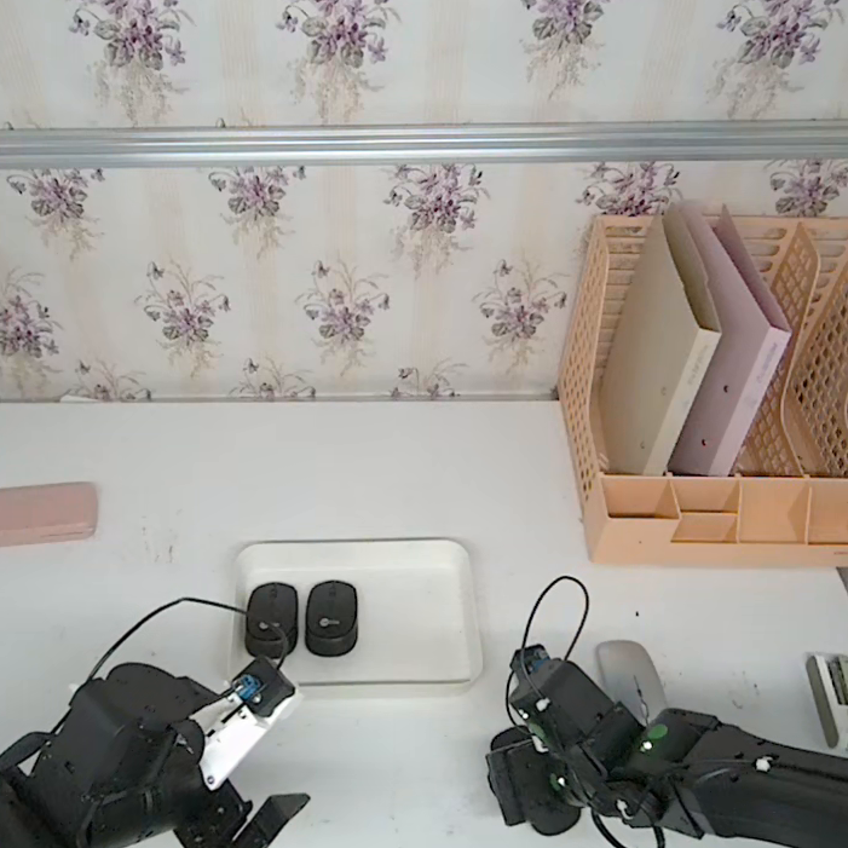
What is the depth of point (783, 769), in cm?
55.8
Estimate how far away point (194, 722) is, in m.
0.65
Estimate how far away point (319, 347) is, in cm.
121.1
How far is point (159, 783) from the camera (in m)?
0.59
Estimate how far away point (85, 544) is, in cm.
107.5
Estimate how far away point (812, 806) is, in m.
0.53
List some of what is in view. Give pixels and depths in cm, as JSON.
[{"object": "small black mouse with logo", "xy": [273, 617], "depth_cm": 97.9}, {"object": "black rounded wireless mouse", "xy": [330, 616], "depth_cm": 97.0}, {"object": "peach desk file organizer", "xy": [803, 489], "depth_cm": 102.4}, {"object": "beige folder", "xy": [661, 327], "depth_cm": 102.5}, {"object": "pink folder", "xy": [755, 333], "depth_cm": 89.4}, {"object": "pink rectangular case", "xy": [69, 512], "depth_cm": 109.0}]
